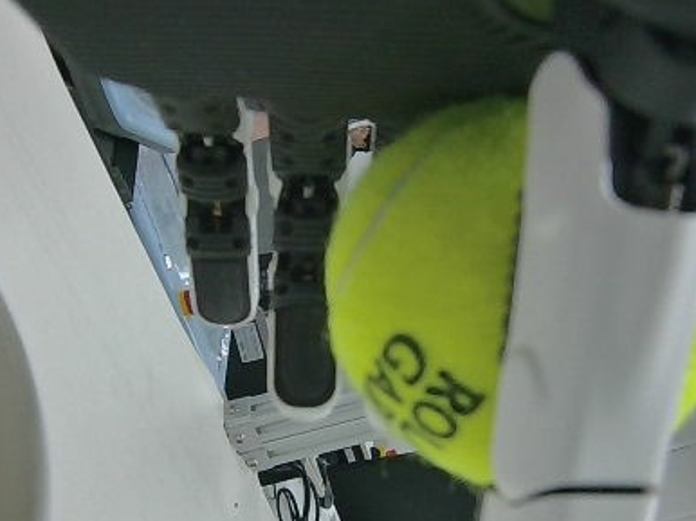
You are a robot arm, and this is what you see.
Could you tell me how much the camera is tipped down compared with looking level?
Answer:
3 deg
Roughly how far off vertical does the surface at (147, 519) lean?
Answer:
90 deg
